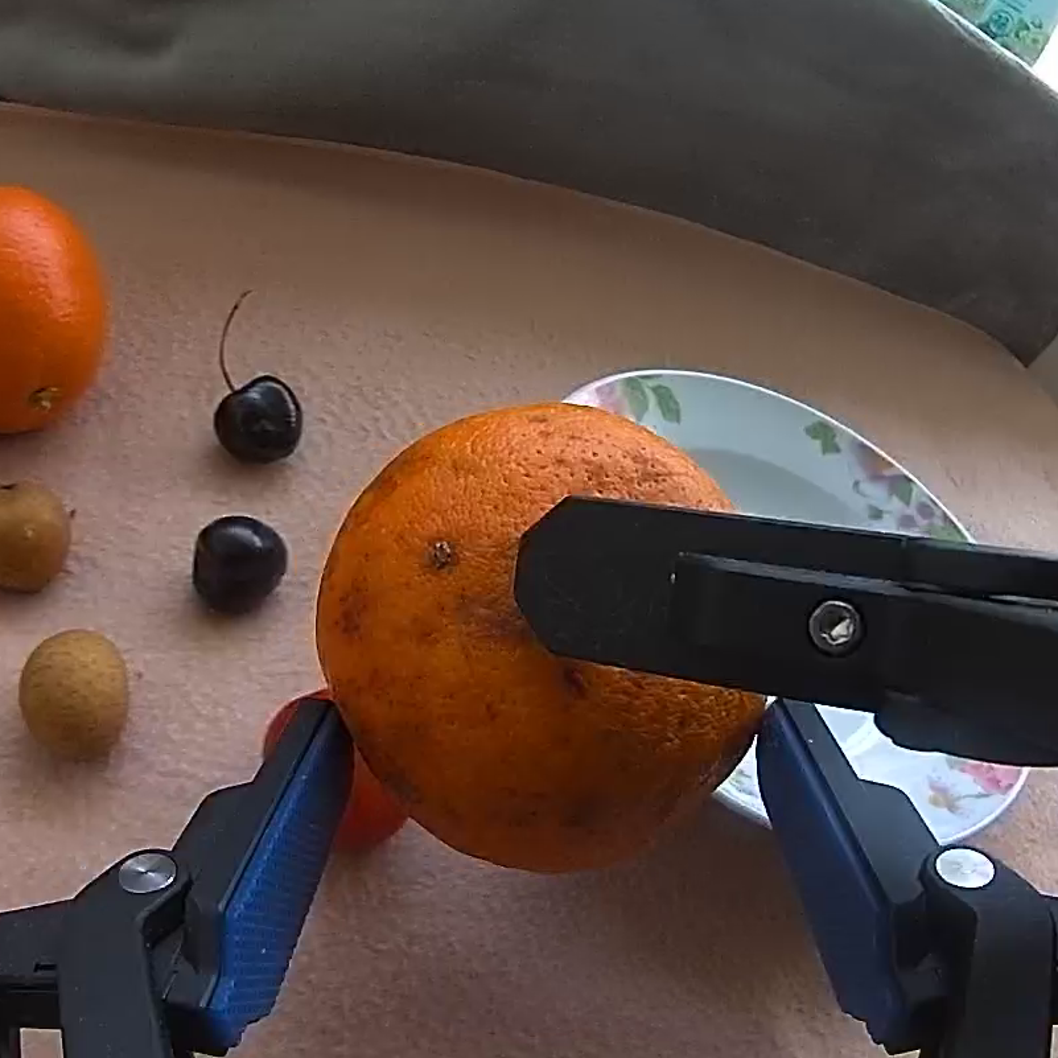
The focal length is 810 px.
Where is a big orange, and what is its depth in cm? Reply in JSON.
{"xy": [531, 757], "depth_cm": 9.9}
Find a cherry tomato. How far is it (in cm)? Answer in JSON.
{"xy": [370, 818], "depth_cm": 15.0}
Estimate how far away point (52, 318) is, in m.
0.178
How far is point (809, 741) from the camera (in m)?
0.102
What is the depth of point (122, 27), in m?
0.269
